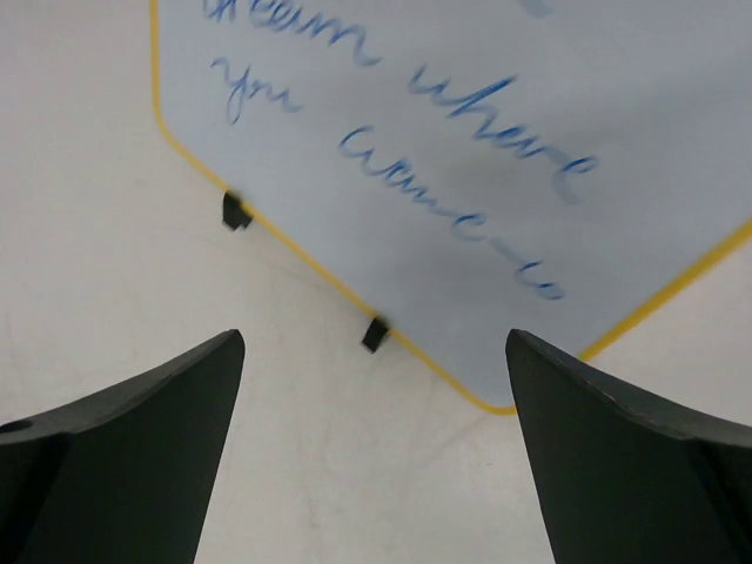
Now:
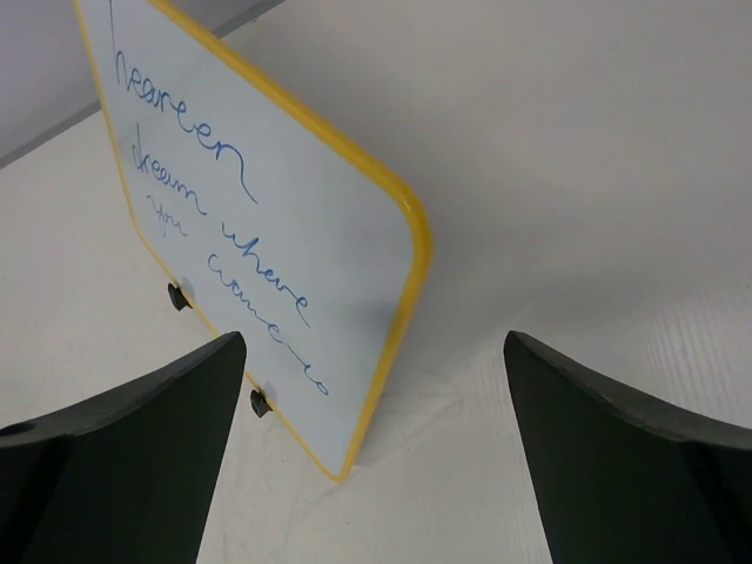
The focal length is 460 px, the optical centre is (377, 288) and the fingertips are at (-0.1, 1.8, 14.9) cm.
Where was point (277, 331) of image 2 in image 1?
[479, 224]
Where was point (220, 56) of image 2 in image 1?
out of view
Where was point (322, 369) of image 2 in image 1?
[566, 264]
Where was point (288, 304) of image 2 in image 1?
[534, 178]
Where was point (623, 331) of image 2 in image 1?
out of view
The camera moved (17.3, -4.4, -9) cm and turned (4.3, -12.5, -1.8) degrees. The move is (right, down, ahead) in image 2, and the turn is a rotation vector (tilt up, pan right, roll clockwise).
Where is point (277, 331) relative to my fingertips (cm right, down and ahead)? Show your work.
Same point in image 1: (479, 224)
Lens distortion: small
Without the rotation = (479, 224) rotated by (-4.3, 12.5, 1.8) degrees = (592, 261)
Disparity in x = 592 - 277 = 315 px
Pixels from centre = 592 - 377 = 215 px
Depth = (focal length · move right - pixels from centre · move ahead) / disparity = (460 · 17.3 - 215 · (-9)) / 315 = (7958 - (-1935)) / 315 = 9893 / 315 = 31.4 cm
Right of the camera = (x - centre x) · depth / focal length = (277 - 377) · 31.4 / 460 = -6.8 cm
Down from the camera = (y - centre y) · depth / focal length = (331 - 288) · 31.4 / 460 = 2.9 cm
From the fingertips = (right, down, depth) - fingertips = (-6.8, 2.9, 31.4) - (-0.1, 1.8, 14.9) = (-6.7, 1.1, 16.5) cm
Between the fingers? no
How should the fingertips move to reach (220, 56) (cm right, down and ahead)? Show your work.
Same point in image 1: out of view, so can't triangulate
Depth by eye ≈ 21.6 cm
Right of the camera ≈ -7.5 cm
Down from the camera ≈ -11.0 cm
From the fingertips = (right, down, depth) - fingertips = (-7.5, -11.0, 21.6) - (-0.1, 1.8, 14.9) = (-7.4, -12.8, 6.7) cm
Between the fingers? no
